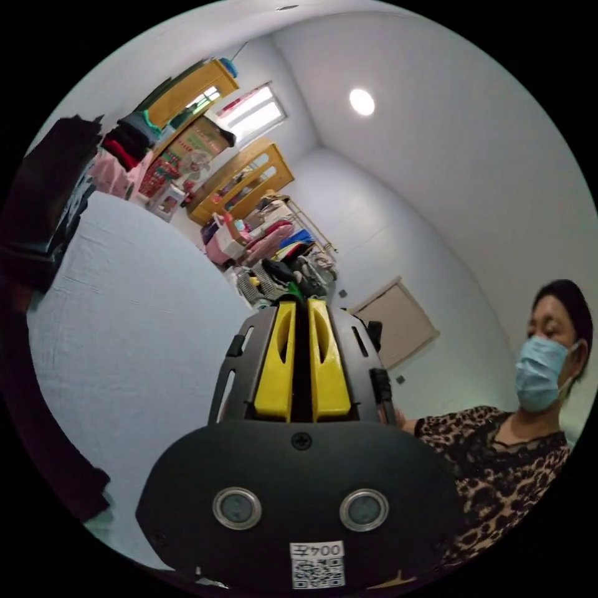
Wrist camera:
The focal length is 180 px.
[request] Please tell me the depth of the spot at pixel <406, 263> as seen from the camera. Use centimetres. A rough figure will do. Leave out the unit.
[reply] 267
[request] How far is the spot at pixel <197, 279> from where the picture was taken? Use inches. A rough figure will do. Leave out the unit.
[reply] 35
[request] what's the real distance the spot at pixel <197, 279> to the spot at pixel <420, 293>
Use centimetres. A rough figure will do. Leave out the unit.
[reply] 307
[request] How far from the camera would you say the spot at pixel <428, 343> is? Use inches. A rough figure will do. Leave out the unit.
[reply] 95
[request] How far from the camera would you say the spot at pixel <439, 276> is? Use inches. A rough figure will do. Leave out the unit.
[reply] 97
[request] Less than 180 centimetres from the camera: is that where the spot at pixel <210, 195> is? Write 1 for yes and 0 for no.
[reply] 0
